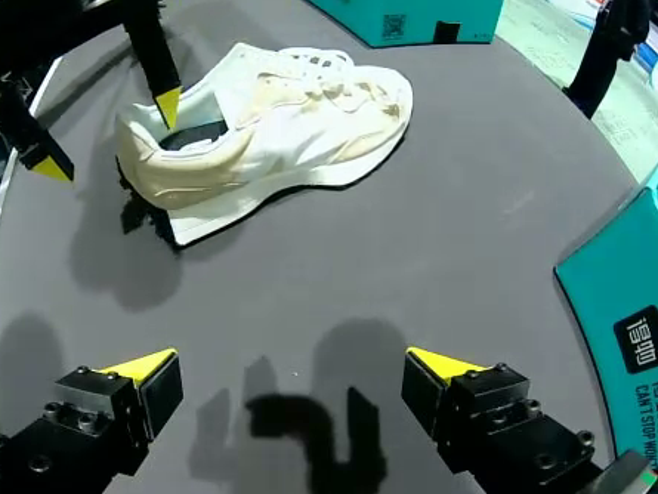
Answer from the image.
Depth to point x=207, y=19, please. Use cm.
The depth is 48.7 centimeters.

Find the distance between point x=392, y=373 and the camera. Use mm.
I'd say 214 millimeters.

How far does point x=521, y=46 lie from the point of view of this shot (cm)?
It's 50.5 centimeters away.

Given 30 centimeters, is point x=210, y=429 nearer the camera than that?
Yes

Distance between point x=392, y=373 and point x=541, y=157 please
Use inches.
About 13.1 inches.

